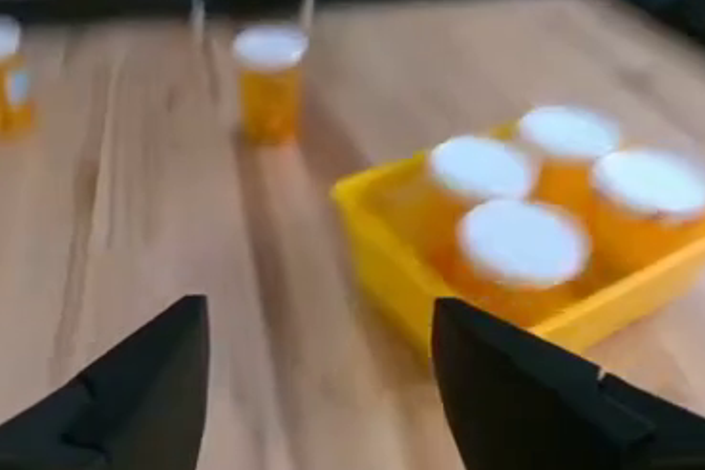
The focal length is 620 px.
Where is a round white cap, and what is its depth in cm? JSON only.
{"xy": [568, 132], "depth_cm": 29.3}
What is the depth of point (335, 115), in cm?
45.2
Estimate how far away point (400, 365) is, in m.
0.276
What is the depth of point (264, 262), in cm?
33.2
